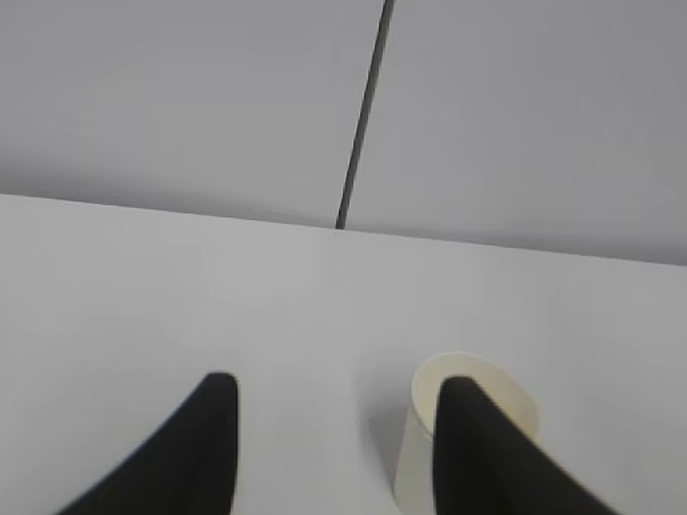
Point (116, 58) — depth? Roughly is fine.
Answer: 50 cm.
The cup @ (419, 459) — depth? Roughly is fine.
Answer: 35 cm.
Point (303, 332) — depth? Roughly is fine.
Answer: 49 cm.
